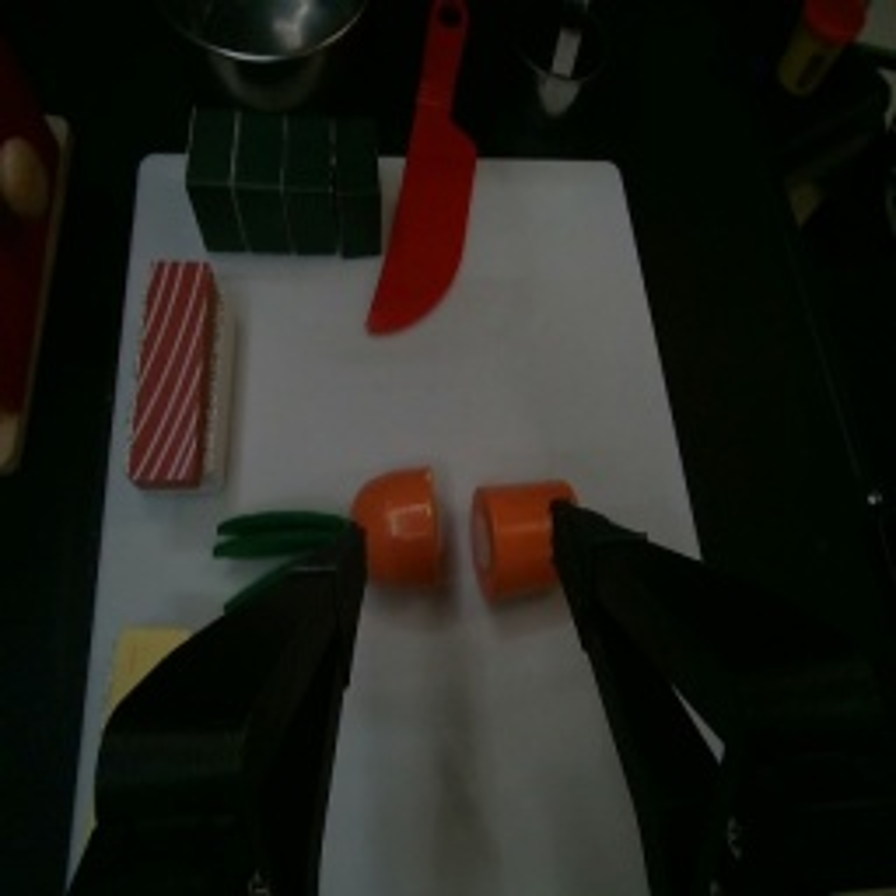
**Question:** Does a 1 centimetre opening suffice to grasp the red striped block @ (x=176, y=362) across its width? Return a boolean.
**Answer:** false

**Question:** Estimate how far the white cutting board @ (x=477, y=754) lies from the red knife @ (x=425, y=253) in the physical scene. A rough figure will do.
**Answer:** 19 centimetres

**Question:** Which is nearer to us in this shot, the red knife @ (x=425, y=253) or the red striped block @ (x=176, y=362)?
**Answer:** the red striped block

